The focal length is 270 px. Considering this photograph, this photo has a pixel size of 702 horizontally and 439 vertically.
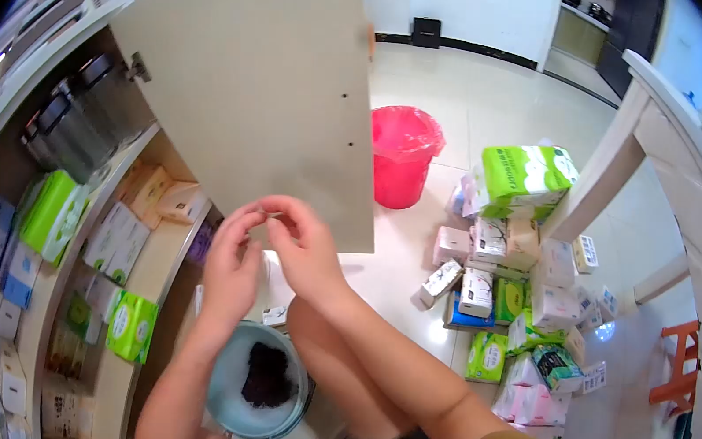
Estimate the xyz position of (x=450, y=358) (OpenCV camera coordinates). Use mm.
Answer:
(279, 384, 649)

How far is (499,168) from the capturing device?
0.54 meters

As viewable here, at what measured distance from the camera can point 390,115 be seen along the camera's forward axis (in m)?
0.82

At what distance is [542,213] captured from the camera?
58.9 cm

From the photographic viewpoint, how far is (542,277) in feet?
1.70

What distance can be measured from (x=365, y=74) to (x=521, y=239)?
1.860 feet

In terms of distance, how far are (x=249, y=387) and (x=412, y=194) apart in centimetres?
74.1

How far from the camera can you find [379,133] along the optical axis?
2.803ft

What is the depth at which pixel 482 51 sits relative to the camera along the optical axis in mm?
1707

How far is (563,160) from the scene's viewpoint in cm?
51.5

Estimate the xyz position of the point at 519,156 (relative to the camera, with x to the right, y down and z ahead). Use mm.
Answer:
(392, -156, 537)

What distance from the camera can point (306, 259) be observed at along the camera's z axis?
0.830 feet

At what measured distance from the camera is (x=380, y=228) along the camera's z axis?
944mm

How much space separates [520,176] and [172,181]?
2.682ft

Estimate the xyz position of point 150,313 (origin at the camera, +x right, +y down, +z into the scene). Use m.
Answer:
(-0.396, 0.173, 0.400)

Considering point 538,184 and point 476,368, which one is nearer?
point 538,184

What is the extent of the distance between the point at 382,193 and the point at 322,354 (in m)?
0.65

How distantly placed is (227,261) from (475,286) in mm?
623

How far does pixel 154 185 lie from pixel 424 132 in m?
0.75
